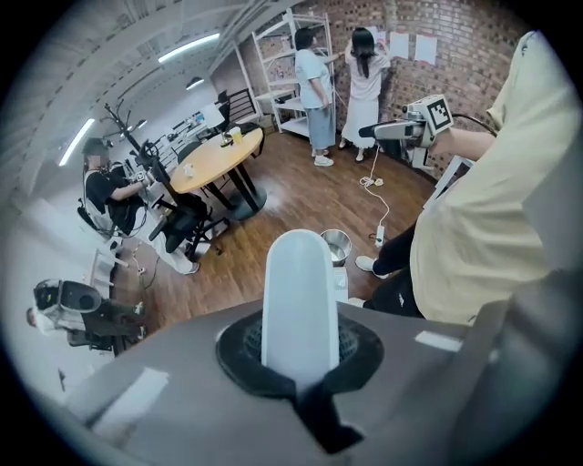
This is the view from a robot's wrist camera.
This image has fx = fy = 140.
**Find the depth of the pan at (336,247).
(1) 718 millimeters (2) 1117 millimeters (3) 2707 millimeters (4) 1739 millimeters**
2

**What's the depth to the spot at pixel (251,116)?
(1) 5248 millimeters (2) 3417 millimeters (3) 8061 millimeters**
2

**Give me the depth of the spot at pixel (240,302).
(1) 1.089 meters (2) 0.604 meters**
1

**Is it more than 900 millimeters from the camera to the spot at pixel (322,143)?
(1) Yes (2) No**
1

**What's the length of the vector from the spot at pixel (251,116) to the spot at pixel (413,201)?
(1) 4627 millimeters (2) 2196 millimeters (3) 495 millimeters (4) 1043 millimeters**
1

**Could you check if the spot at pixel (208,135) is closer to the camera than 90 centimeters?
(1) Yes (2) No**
2

